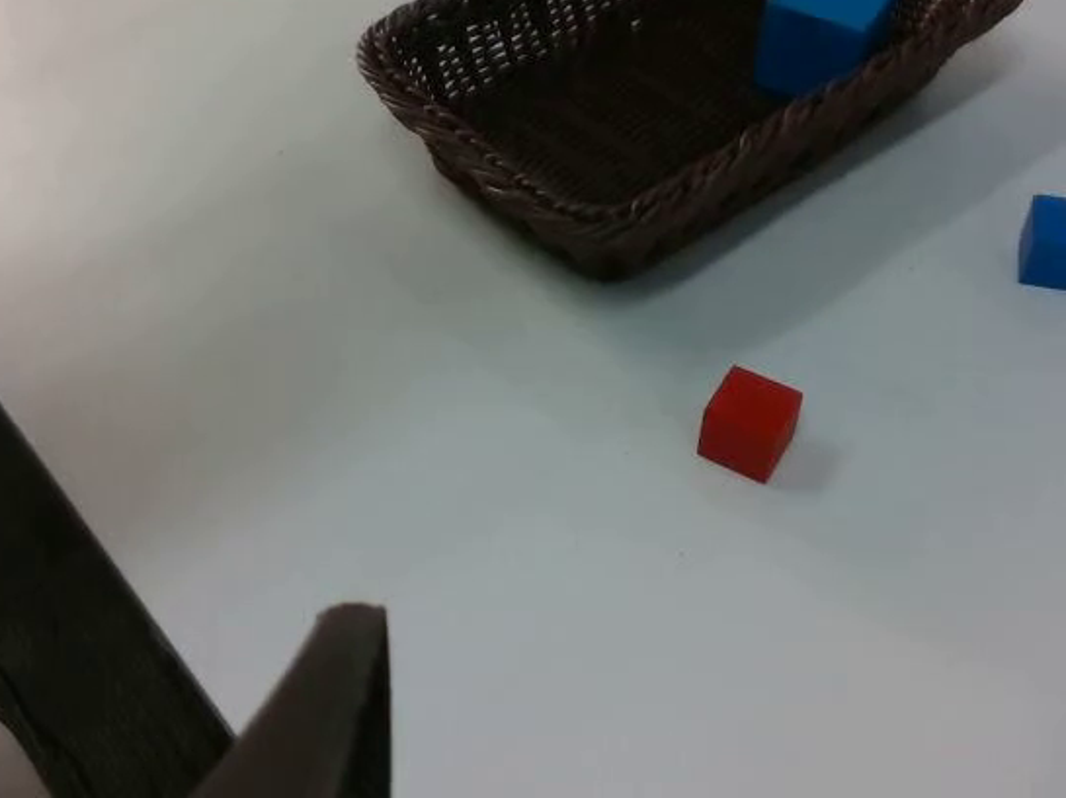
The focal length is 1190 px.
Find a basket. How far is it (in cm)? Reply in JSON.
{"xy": [578, 223], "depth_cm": 48.2}
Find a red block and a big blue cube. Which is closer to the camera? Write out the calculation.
Red block: pixel (750, 424), depth ≈ 44.6 cm
Big blue cube: pixel (826, 22), depth ≈ 56.5 cm
Comparison: 44.6 < 56.5
Closer to the camera: red block
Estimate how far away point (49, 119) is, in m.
0.655
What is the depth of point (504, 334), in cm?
52.7
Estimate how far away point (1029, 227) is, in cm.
51.8
